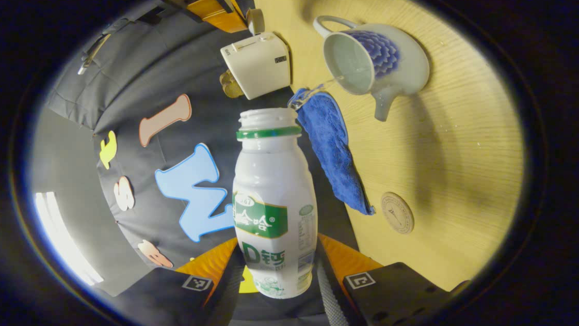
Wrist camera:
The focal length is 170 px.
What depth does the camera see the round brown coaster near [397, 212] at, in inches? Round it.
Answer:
10 in
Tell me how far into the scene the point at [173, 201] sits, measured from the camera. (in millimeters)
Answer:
550 mm
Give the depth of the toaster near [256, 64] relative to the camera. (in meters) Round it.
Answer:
0.36 m
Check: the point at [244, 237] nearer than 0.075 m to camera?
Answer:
no
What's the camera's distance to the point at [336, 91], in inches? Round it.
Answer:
12 in
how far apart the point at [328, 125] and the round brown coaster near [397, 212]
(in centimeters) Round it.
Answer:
27 cm
